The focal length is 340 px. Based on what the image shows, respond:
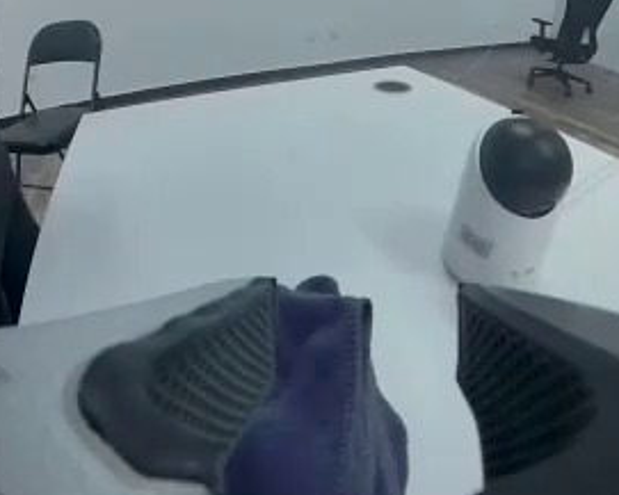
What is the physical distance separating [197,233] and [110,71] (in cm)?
261.0

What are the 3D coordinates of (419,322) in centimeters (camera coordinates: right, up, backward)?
(6.8, -5.0, -22.1)

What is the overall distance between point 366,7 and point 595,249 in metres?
3.02

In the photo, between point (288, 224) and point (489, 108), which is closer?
point (288, 224)

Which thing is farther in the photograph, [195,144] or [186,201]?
[195,144]

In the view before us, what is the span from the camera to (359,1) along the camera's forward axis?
2.37 meters

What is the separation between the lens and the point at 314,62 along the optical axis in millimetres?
2638

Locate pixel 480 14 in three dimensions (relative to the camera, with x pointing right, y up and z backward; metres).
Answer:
(1.888, 2.461, -2.848)

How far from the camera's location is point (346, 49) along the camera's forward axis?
2.65m

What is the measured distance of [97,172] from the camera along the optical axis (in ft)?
1.13

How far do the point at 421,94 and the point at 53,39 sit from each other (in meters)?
1.53

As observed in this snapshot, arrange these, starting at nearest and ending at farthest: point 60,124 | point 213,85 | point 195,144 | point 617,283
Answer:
point 617,283, point 195,144, point 60,124, point 213,85

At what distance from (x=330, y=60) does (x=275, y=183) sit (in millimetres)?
2814

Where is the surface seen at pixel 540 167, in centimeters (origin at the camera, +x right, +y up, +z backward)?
(12.3, 3.6, -15.7)

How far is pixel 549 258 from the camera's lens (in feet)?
0.78

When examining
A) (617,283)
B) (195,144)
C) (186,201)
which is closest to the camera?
(617,283)

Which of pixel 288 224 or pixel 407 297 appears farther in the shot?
pixel 288 224

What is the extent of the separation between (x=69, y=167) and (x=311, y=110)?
12.22 inches

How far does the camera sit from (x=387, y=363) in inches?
8.09

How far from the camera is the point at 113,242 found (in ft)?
0.90

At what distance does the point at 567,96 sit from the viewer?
2.17 meters

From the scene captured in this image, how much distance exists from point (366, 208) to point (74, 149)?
35.6 centimetres

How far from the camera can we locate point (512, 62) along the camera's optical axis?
9.467 feet
